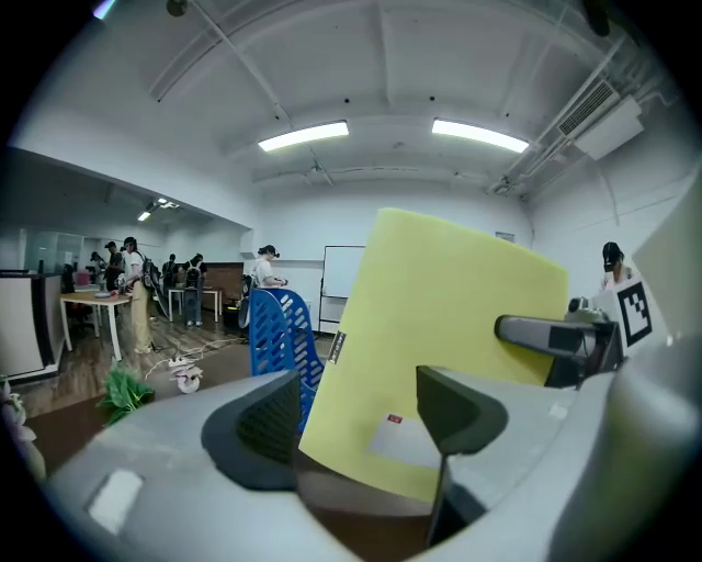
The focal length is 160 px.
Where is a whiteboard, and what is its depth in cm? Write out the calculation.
Location: (342, 260)
Opposite edges: (341, 296), (345, 246)
Span in pixels = √((345 - 341)² + (296 - 246)²) = 50 px
Real span ≈ 85.4 cm
Distance = focal length · real span / span in pixels = 160 · 85.4 / 50 = 273.3 cm
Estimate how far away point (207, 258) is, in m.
3.526
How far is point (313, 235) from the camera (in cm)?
299.7
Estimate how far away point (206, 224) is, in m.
3.536
